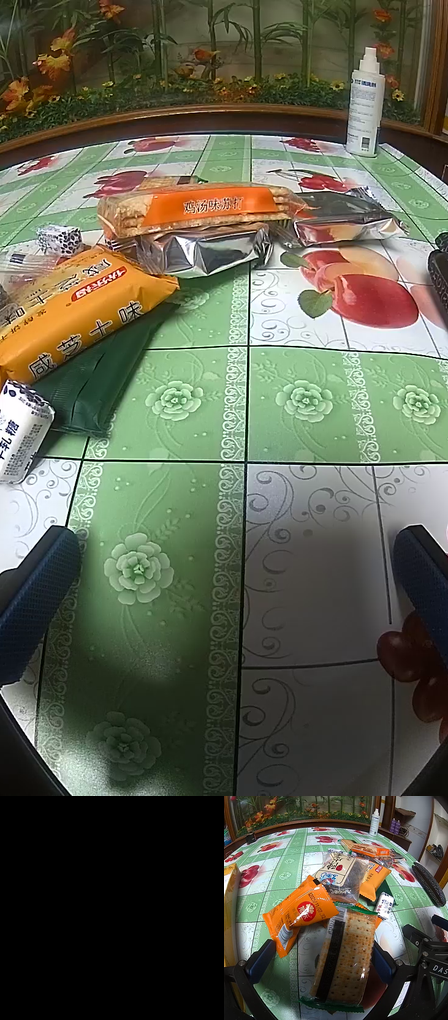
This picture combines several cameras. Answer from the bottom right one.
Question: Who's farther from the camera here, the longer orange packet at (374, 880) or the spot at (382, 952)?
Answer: the longer orange packet at (374, 880)

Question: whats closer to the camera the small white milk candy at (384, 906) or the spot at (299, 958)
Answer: the spot at (299, 958)

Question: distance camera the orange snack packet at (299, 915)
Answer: roughly 87mm

